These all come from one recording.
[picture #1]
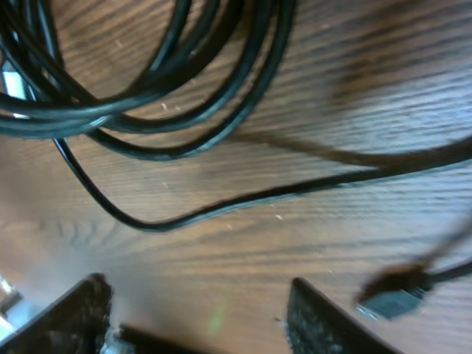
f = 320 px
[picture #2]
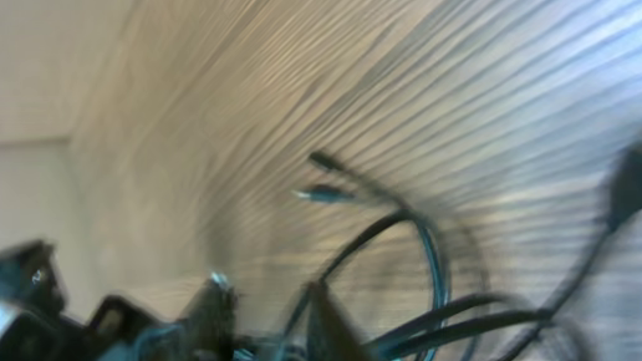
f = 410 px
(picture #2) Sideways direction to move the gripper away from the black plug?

Left

